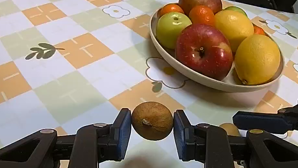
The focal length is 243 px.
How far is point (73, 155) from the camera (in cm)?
7.9
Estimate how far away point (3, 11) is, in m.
0.329
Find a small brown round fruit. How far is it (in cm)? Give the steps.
Position in the image: (152, 120)
Edge pixels: (152, 101), (152, 140)
Size in pixels = 140 - 101 = 39 px
Actual size: about 2.5 cm
Distance = focal length * actual size / size in pixels = 243 * 2.5 / 39 = 15.6 cm
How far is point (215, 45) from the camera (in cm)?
24.5
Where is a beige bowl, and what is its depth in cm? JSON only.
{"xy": [187, 74], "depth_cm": 25.8}
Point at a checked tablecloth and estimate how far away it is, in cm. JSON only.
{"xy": [25, 49], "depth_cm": 27.2}
